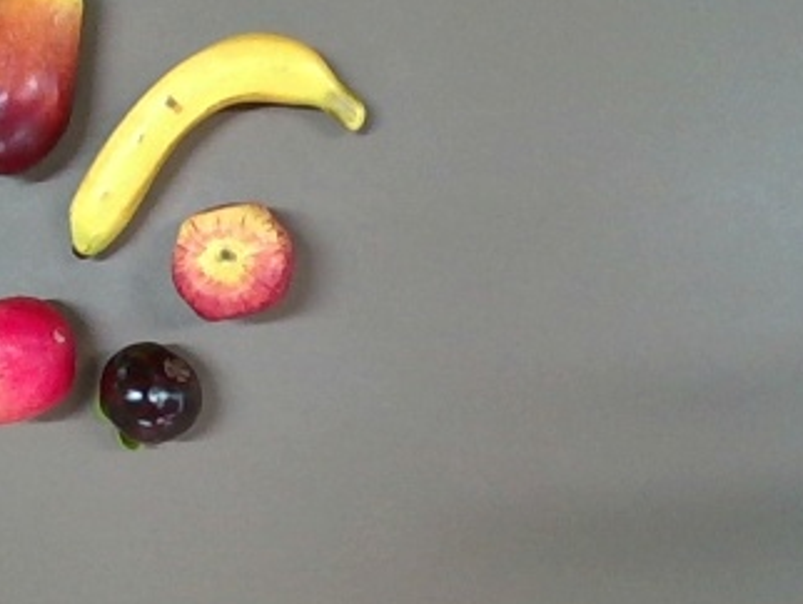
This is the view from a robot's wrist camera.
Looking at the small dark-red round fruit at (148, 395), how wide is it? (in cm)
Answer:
The small dark-red round fruit at (148, 395): about 5.9 centimetres.
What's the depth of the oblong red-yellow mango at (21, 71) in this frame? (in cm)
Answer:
The oblong red-yellow mango at (21, 71) sits about 54.3 centimetres away.
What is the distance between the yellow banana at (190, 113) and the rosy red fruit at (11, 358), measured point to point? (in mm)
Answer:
Roughly 174 millimetres in a straight line.
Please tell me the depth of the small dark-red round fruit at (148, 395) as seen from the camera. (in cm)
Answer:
Somewhere near 55.7 centimetres.
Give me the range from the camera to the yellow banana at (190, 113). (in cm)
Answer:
Looks like 55.9 centimetres.
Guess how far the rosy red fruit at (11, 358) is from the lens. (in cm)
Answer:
Estimated at 54.9 centimetres.
